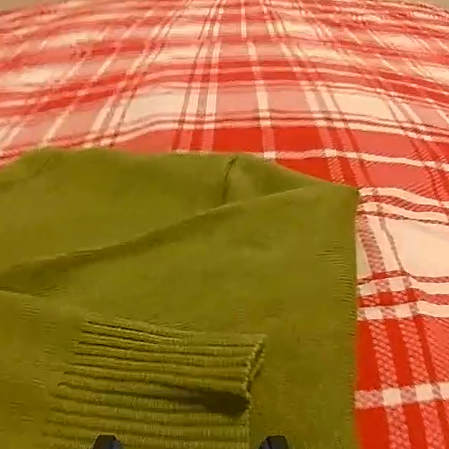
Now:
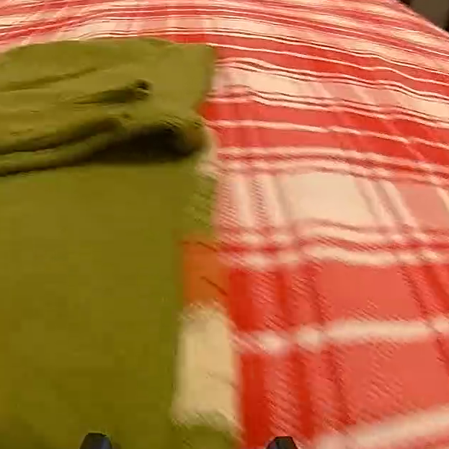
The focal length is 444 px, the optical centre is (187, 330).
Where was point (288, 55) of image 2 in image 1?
[432, 170]
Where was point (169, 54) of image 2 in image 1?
[282, 210]
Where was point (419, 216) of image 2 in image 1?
out of view
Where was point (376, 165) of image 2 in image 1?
out of view
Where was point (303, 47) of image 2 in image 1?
[443, 147]
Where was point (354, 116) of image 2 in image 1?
out of view
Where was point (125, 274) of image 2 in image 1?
out of view
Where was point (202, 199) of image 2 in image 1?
out of view
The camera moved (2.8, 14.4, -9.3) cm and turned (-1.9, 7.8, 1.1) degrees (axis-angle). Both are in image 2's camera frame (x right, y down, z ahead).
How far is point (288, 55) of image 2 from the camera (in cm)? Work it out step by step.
Match in image 1: (432, 170)
Lens distortion: too large to triangulate
Estimated depth ≈ 35.3 cm
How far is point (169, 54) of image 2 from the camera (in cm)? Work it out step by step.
Match in image 1: (282, 210)
Lens distortion: too large to triangulate
Estimated depth ≈ 28.0 cm
